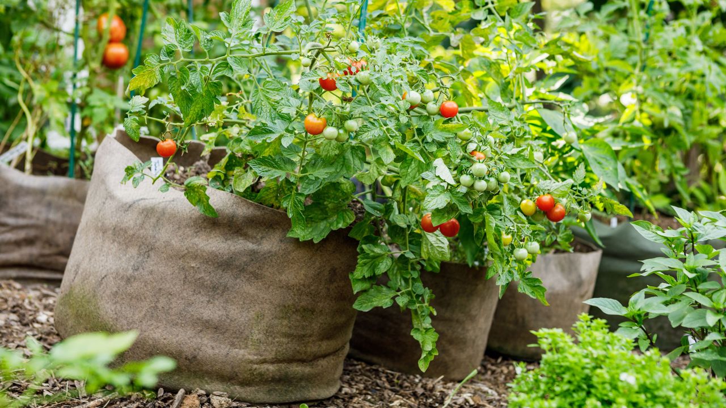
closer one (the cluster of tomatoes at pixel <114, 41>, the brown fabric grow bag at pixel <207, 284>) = brown fabric grow bag
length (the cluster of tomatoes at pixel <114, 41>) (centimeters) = 12
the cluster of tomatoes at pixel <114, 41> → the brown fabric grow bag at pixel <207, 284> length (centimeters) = 89
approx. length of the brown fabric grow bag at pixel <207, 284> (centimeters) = 43
